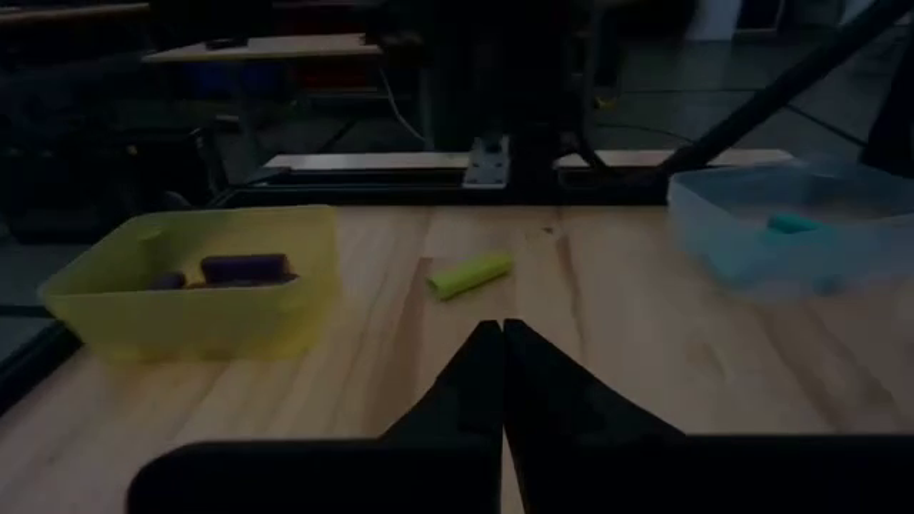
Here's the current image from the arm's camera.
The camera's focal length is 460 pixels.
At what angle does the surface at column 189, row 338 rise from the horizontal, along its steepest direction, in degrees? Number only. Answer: 85
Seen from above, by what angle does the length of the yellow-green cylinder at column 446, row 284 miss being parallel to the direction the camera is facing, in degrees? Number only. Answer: 60
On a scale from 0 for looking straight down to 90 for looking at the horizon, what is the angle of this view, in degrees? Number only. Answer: 57
